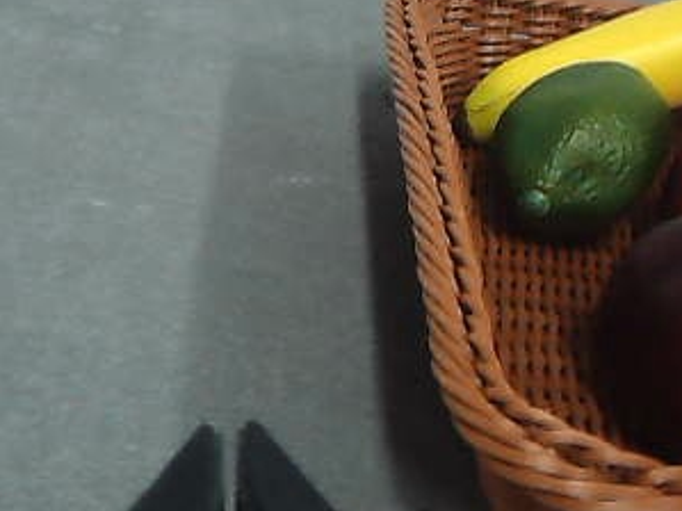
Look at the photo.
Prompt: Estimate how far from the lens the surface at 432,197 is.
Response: It's roughly 11.5in from the lens.

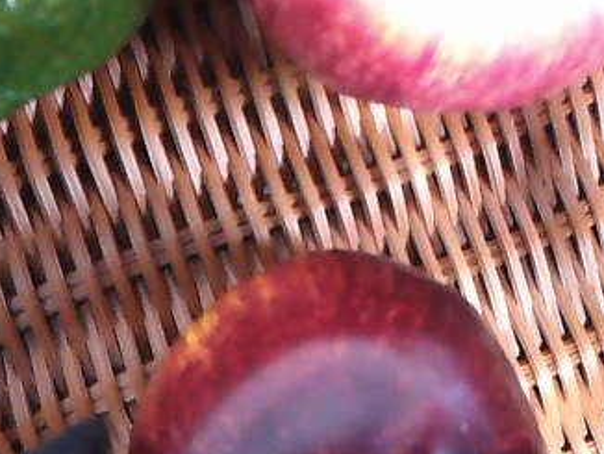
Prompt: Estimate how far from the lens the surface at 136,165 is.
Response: It's roughly 6.2in from the lens.

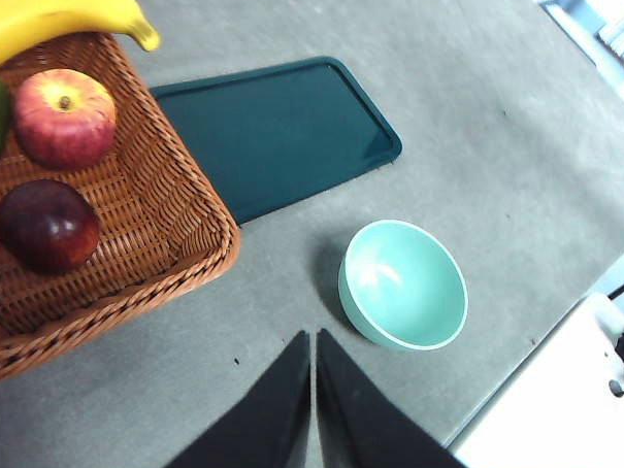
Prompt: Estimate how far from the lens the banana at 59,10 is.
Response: It's roughly 14.2in from the lens.

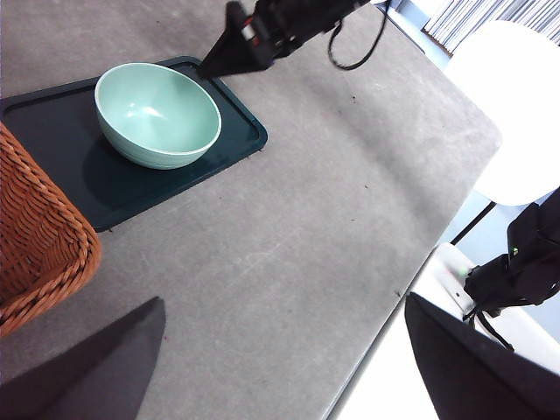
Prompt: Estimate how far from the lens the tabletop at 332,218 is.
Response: It's roughly 20.1in from the lens.

